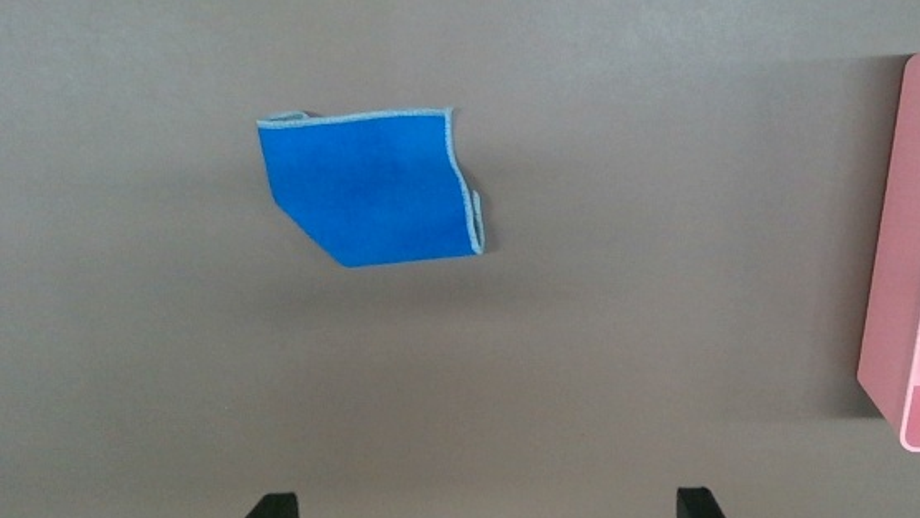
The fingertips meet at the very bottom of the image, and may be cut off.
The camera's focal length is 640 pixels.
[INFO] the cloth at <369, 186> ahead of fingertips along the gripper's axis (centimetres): 40.7
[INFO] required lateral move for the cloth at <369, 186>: left
